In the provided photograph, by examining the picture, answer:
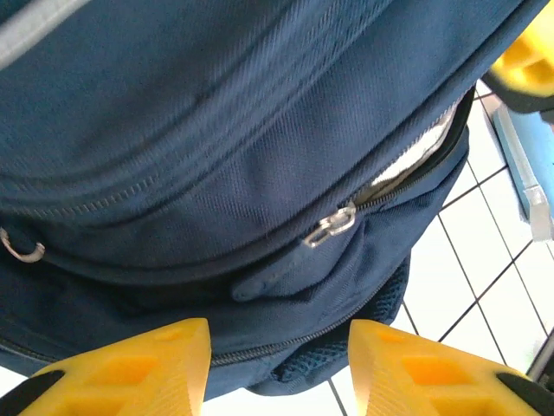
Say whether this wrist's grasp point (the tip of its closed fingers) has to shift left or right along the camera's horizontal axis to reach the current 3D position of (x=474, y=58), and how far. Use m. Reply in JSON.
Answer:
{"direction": "right", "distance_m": 0.055}

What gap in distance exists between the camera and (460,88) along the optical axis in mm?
98

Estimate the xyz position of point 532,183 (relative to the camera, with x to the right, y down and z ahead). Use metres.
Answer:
(0.329, -0.034, 0.433)

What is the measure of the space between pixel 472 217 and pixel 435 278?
107 millimetres

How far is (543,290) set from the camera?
1.398 feet

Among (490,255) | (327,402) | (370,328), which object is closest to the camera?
(370,328)

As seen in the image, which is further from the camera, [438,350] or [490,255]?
[490,255]

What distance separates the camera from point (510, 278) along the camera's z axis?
39.5cm

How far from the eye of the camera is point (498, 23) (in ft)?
0.308

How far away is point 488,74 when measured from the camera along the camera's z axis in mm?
124

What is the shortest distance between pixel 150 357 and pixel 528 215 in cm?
51.9

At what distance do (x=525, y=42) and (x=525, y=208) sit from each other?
428mm

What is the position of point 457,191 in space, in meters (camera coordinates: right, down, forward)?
(0.205, -0.020, 0.383)

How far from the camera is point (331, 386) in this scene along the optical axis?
9.46 inches

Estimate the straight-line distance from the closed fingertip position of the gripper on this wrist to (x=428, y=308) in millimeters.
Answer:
263

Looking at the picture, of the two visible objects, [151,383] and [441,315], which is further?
[441,315]

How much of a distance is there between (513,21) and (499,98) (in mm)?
45

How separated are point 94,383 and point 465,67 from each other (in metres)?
0.119

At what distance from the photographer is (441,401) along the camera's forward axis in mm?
57

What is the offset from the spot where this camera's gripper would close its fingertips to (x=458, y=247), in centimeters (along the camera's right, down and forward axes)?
(19.1, 0.5, 26.4)

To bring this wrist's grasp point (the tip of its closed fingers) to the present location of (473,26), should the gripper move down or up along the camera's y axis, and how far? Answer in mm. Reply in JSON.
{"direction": "up", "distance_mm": 85}

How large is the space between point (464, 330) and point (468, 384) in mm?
319

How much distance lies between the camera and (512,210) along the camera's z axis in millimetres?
437

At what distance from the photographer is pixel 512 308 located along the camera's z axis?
38.1cm

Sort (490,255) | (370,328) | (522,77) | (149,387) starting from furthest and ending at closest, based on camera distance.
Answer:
(490,255), (522,77), (370,328), (149,387)

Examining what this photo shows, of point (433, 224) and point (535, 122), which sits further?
point (535, 122)

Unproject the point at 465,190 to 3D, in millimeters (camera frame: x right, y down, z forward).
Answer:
(219, -23, 392)
